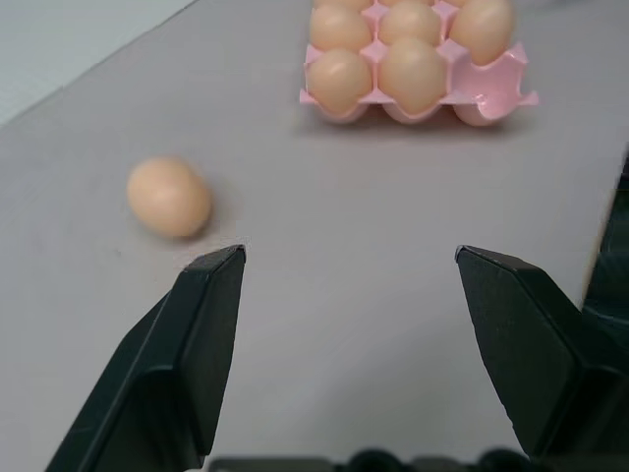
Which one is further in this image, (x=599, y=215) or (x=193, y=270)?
(x=599, y=215)

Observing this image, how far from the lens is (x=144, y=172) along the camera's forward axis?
188mm

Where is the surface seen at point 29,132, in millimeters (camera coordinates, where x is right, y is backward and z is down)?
(-202, -270, -75)

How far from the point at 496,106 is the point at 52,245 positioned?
0.875ft

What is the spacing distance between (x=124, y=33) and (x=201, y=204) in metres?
0.248

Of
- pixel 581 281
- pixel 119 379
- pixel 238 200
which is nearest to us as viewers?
pixel 119 379

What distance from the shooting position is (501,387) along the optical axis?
0.079m

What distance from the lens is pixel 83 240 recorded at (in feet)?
0.690

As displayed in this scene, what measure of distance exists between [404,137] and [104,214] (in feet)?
0.603

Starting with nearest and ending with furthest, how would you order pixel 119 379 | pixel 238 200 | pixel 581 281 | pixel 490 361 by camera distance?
pixel 119 379
pixel 490 361
pixel 581 281
pixel 238 200

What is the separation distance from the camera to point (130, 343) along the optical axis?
2.53 inches

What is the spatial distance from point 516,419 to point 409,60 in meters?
0.196

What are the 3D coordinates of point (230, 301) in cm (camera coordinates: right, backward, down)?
(-1.8, -8.5, 1.4)

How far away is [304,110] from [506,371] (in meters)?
0.221

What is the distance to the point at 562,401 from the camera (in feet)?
0.205

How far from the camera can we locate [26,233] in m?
0.216

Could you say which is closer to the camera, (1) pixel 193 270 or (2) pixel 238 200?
(1) pixel 193 270

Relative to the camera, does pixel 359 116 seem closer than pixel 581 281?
No

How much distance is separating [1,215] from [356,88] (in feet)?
0.725

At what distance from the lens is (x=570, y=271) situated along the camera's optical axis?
176 millimetres

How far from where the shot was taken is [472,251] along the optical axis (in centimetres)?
9.9

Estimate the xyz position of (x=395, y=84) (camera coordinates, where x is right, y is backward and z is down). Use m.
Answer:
(0.045, -0.217, -0.087)

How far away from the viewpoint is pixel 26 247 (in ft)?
0.692
